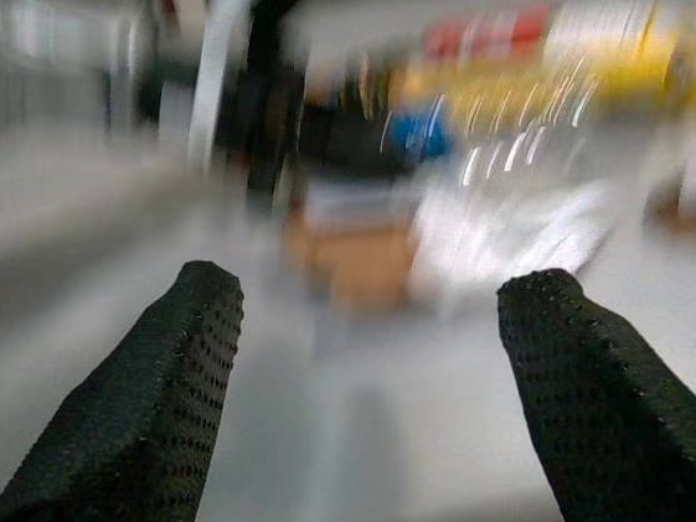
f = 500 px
- how far apart the surface at <676, 450> and the surface at <599, 277>
[inches]
- It's about 7.2 inches.
- Need depth of the surface at <629, 257> from the camera. [inches]
- Approximately 9.2 inches.
- What depth would a depth sensor at the camera report for the surface at <635, 499>, in inches?
- About 2.4 inches from the camera.
- depth of the surface at <354, 259>
[inches]
- 9.0 inches or so.
- From where this photo was taken, how far away is the surface at <434, 450>, in inches?
- Close to 6.8 inches.
